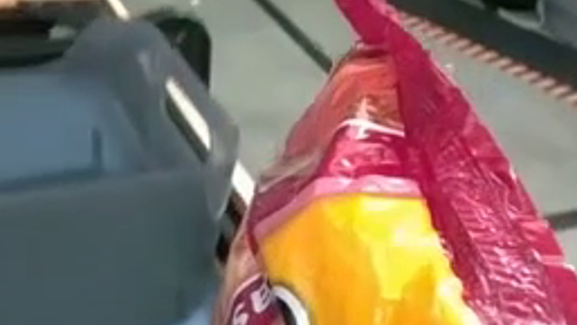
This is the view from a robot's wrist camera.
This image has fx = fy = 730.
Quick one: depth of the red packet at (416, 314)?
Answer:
7.8 centimeters
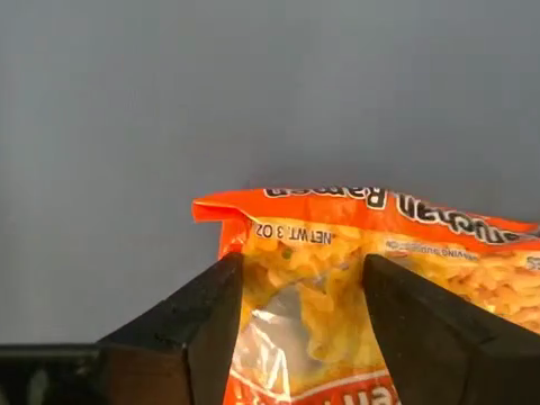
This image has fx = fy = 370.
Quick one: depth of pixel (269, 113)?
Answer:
11.4 centimeters
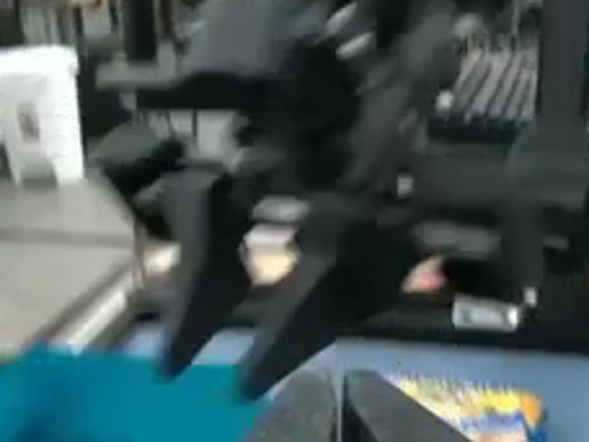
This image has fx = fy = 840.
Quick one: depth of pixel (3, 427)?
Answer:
53.9 centimeters
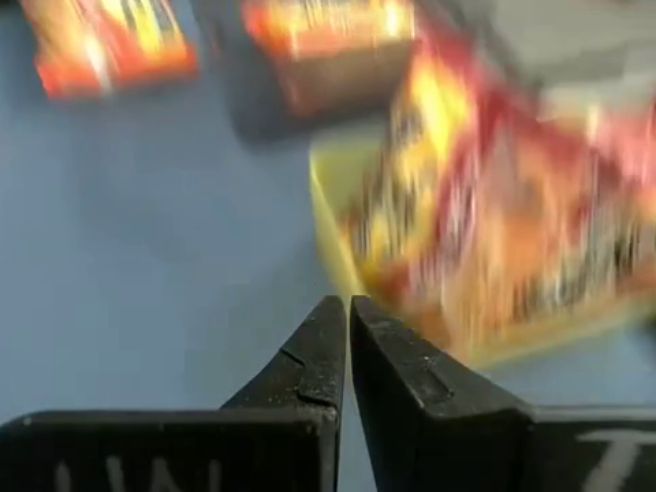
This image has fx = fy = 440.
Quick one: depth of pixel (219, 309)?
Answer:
24.7 centimeters
